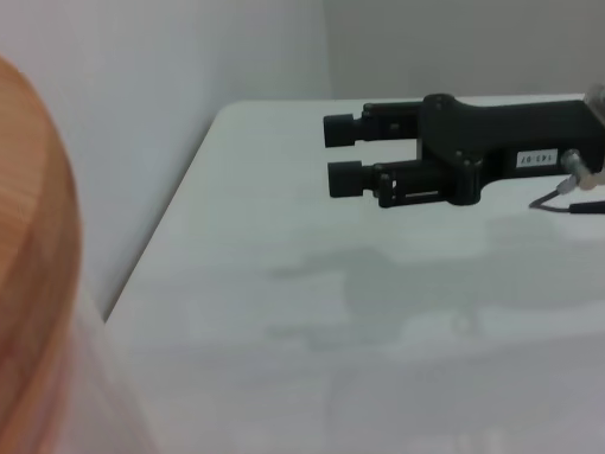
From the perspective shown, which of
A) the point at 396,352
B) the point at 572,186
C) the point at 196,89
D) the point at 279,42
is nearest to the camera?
the point at 572,186

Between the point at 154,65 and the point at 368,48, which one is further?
the point at 368,48

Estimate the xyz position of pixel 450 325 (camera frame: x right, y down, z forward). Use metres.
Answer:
(0.092, 0.062, 0.452)

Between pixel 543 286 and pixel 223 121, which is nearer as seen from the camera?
pixel 543 286

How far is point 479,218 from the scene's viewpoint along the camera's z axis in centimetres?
52.7

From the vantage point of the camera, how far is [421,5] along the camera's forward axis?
971 millimetres

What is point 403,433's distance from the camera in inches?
15.67

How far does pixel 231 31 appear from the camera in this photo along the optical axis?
0.713 metres

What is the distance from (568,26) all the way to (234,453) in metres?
0.781

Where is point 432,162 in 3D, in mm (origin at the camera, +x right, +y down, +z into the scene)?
(63, -31, 351)

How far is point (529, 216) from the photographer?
1.712 feet

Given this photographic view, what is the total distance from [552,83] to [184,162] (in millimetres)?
605

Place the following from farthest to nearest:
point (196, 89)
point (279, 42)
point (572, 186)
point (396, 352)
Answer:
1. point (279, 42)
2. point (196, 89)
3. point (396, 352)
4. point (572, 186)

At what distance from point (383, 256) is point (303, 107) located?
0.740ft

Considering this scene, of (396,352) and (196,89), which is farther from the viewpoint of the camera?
(196,89)

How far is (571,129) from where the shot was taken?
1.161 feet

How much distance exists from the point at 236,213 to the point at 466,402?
24.0 cm

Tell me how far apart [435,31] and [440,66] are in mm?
54

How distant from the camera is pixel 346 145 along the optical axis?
1.326ft

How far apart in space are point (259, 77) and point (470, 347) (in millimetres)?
458

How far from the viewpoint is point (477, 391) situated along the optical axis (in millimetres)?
413

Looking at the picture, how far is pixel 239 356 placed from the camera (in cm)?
45.4

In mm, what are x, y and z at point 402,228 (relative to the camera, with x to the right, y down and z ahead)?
(74, 1, 530)
